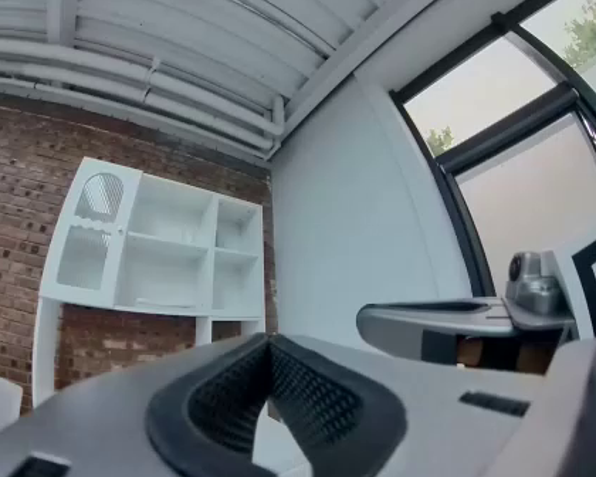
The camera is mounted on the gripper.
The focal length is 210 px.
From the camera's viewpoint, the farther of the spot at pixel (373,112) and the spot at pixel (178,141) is the spot at pixel (178,141).
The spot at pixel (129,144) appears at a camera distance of 111 centimetres.
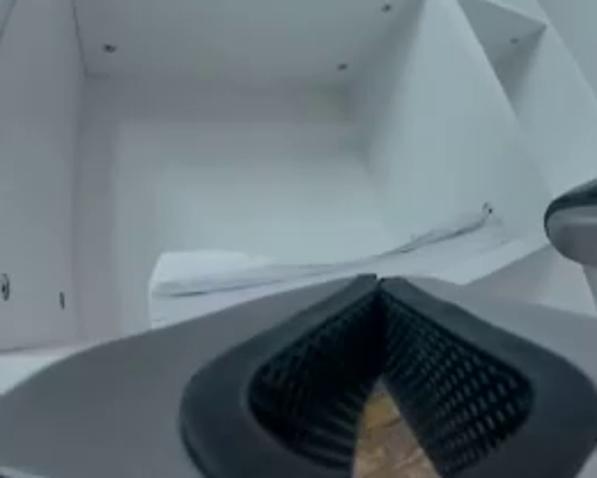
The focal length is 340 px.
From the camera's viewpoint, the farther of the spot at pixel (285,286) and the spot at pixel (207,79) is the spot at pixel (207,79).
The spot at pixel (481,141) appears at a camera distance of 31 centimetres.
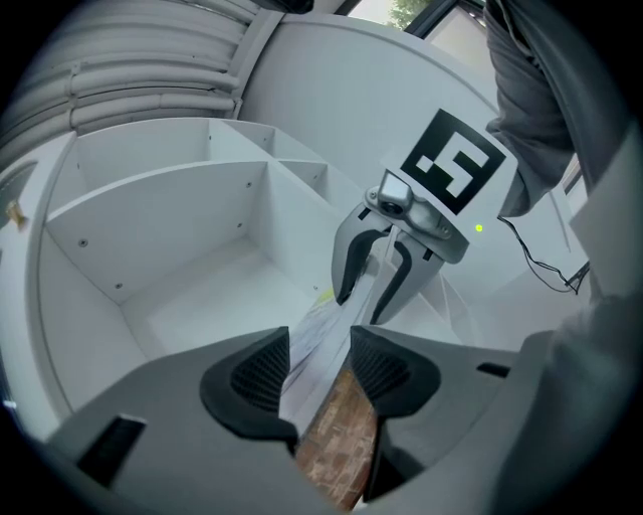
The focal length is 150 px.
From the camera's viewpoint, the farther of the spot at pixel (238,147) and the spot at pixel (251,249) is the spot at pixel (251,249).
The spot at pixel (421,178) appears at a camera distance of 8 centimetres.
